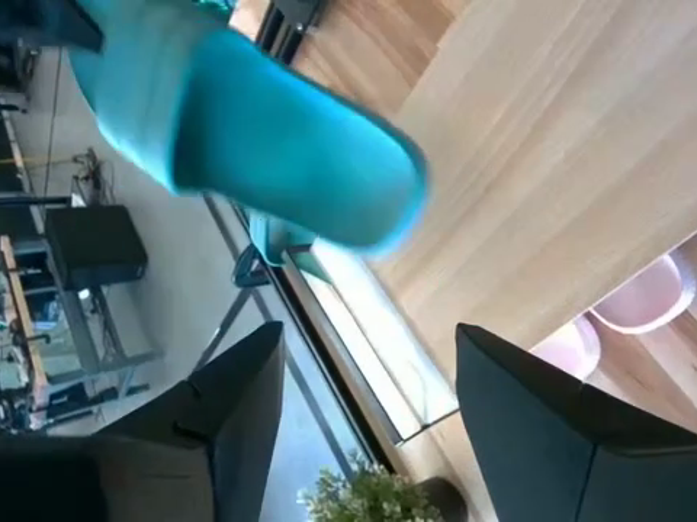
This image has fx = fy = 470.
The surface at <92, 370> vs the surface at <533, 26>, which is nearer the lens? surface at <533, 26>
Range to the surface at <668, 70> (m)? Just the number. 0.24
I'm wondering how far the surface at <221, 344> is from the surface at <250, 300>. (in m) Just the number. 0.46
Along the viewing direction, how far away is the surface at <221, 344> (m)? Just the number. 2.74
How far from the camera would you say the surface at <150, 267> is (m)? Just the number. 3.41
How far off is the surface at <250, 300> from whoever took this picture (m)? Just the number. 2.46
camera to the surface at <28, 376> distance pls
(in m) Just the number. 2.99
